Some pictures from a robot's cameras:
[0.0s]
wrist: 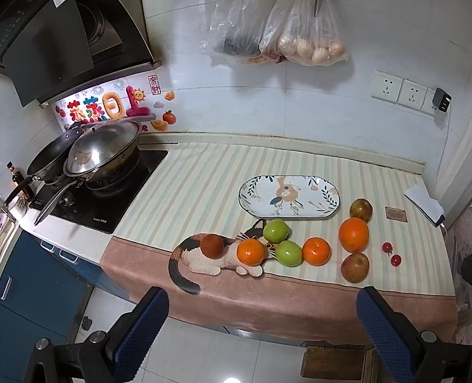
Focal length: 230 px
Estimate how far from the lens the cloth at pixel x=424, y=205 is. That's 54 cm.
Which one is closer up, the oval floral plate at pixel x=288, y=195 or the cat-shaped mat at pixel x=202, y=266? It looks like the cat-shaped mat is nearer.
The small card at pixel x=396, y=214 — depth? It's 54 cm away.
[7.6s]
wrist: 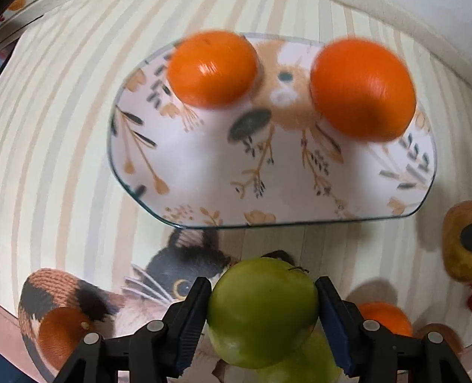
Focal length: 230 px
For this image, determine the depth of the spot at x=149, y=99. Close to 17 cm.
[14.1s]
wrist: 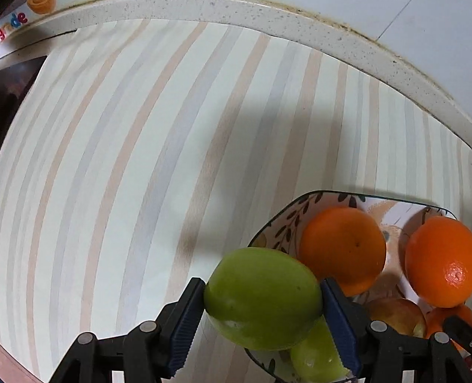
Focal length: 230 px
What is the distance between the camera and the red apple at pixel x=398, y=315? It's about 11 cm away.
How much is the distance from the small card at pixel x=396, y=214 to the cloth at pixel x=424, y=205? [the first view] Just about 13 cm.
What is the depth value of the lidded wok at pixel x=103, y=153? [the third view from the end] The camera is 62 cm from the lidded wok at pixel x=103, y=153.
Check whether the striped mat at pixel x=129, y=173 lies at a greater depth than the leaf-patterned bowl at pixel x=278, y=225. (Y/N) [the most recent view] Y
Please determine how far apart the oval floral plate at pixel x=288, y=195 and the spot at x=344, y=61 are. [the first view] It's about 43 cm.
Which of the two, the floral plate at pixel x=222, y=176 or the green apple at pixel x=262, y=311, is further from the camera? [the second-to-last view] The floral plate is further away.
